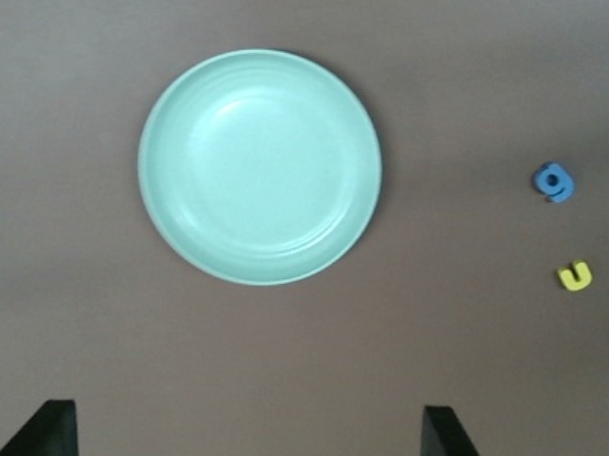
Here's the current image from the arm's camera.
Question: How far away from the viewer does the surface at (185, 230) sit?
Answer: 0.511 meters

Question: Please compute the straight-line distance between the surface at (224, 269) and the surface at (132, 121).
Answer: 0.151 meters

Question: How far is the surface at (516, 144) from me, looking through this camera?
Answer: 0.500 meters

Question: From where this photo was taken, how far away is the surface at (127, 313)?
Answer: 0.556 meters

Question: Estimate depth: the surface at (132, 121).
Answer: 0.499 meters

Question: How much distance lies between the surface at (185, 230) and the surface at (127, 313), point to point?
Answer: 0.112 meters

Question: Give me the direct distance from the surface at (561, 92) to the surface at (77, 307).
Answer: 0.474 meters

